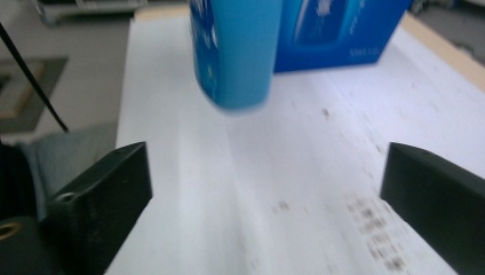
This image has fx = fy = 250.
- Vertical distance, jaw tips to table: 0.13 m.
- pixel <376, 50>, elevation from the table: 0.03 m.
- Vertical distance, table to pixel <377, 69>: 0.00 m.
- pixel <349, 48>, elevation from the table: 0.04 m.
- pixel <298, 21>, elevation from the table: 0.08 m.
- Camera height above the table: 0.23 m.
